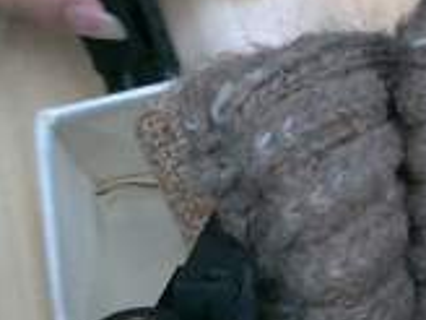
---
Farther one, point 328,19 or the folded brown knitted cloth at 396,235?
Comparing point 328,19 with the folded brown knitted cloth at 396,235, the object at greater depth is point 328,19.
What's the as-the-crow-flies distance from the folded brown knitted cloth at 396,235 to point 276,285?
The 3D distance between the folded brown knitted cloth at 396,235 and point 276,285 comes to 1.8 cm.
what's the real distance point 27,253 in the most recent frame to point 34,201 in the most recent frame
A straight line from point 27,253 in the most recent frame to point 34,201 in the most recent frame would be 2.6 cm long.
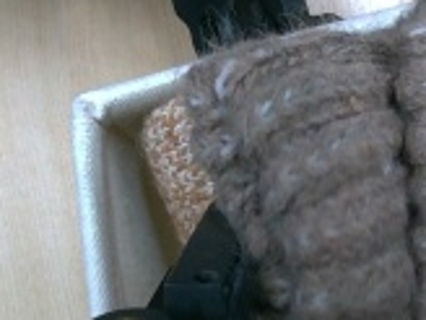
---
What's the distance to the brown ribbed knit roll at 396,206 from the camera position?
The brown ribbed knit roll at 396,206 has a depth from the camera of 7.7 cm.
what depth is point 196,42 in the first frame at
The distance from the camera to point 196,42 in the first frame is 34.4 cm.
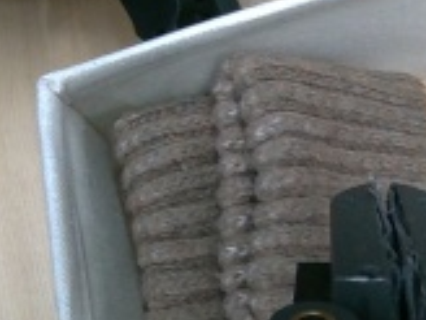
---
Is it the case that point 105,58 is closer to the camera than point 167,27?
yes
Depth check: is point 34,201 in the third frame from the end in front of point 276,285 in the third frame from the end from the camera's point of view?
no
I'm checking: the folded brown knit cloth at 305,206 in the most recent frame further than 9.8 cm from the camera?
yes
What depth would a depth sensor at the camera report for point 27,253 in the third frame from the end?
The estimated depth of point 27,253 in the third frame from the end from the camera is 30.1 cm.
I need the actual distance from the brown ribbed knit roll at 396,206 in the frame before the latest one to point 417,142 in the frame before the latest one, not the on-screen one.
A straight line from the brown ribbed knit roll at 396,206 in the frame before the latest one to point 417,142 in the frame before the latest one would be 1.0 cm long.
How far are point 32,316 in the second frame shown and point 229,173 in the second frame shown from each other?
A string stretched from point 32,316 in the second frame shown to point 229,173 in the second frame shown would measure 15.3 cm.
